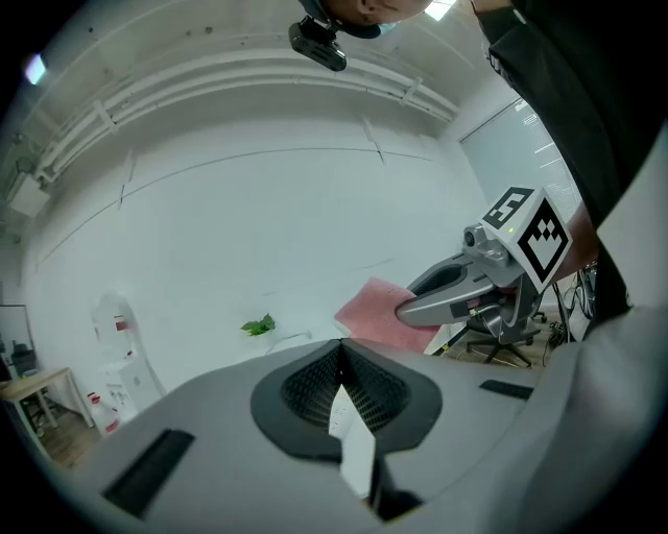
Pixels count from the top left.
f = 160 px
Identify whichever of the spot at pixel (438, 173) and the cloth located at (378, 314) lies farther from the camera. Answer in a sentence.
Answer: The more distant is the spot at pixel (438, 173).
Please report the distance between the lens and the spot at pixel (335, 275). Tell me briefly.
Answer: 1.106 metres from the camera.
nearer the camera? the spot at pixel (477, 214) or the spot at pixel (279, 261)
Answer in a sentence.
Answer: Pretty sure it's the spot at pixel (279, 261).
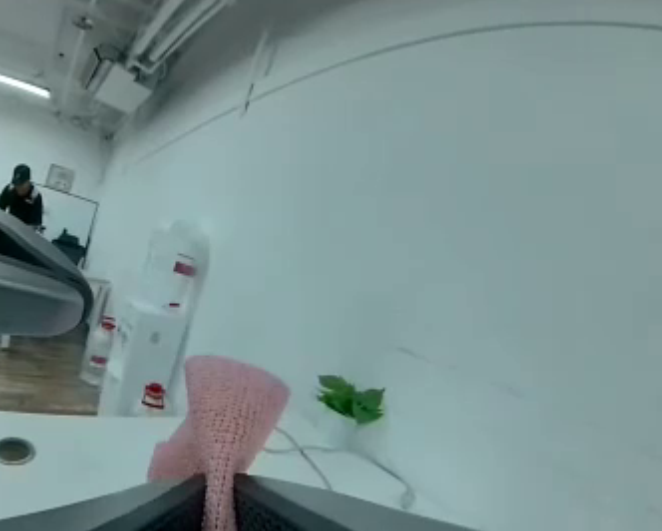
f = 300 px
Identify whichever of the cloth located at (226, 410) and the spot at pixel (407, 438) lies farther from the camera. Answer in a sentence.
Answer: The more distant is the spot at pixel (407, 438).
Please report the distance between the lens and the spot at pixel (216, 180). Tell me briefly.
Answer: 1.654 metres from the camera.
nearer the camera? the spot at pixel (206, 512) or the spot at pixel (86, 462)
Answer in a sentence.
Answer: Pretty sure it's the spot at pixel (206, 512).
